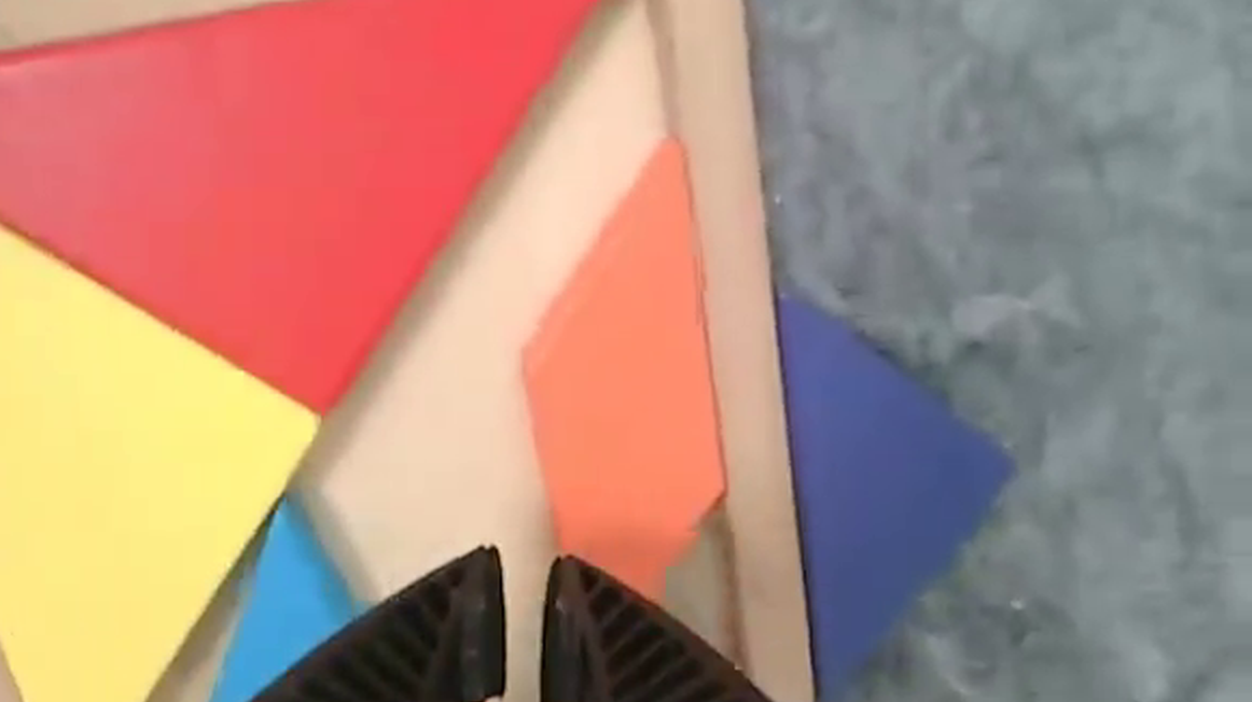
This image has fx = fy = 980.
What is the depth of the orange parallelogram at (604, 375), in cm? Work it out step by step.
True span: about 2.7 cm
Opposite edges: (527, 385), (709, 363)
Span in the image = sqrt((709 - 527)^2 + (385 - 363)^2) = 183 px
Depth = focal length * true span / span in the image = 980 * 2.7 / 183 = 14.5 cm
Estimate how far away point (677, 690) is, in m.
0.102
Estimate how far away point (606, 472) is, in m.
0.145
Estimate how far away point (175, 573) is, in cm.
14.0
